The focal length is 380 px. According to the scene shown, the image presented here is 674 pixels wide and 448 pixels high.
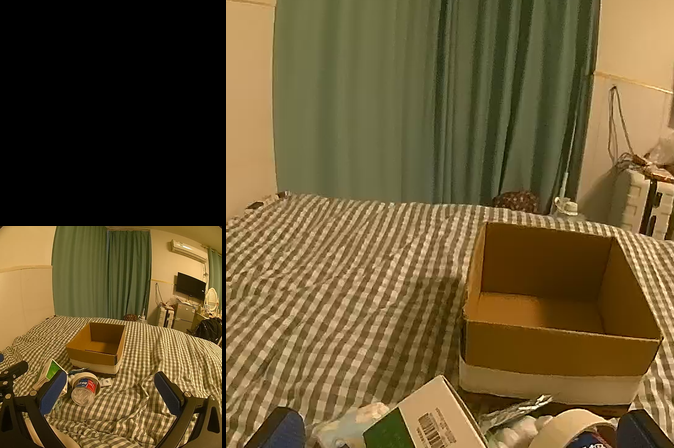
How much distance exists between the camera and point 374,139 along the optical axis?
1498 mm

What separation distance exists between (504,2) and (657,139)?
1266mm

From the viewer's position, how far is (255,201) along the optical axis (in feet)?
2.506

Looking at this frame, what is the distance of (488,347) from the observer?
31.7 cm

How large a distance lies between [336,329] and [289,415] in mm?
363

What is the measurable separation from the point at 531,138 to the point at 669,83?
0.979 metres

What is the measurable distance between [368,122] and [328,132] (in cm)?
28.5

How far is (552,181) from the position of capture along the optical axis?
2394mm

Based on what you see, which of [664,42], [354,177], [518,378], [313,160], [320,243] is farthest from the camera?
[664,42]

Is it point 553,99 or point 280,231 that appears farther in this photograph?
point 553,99

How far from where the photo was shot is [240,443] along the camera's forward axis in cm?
29.1

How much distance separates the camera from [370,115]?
4.701ft

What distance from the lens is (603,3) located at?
6.292 ft

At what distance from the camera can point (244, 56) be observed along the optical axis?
655mm

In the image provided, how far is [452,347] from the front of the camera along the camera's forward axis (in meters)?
0.425

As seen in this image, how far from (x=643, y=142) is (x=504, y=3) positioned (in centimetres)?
122.3

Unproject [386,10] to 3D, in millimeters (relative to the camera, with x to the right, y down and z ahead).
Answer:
(-261, -910, 1392)

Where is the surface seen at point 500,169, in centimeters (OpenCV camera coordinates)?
(32.0, -35.9, 245.2)

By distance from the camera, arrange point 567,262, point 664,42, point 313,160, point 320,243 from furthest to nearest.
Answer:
1. point 664,42
2. point 313,160
3. point 320,243
4. point 567,262

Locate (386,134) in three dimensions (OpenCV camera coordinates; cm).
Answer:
(-27.2, -40.0, 162.3)

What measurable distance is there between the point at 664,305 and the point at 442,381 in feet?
1.400

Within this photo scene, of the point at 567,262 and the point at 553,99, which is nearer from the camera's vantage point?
the point at 567,262

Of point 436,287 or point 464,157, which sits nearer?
point 436,287
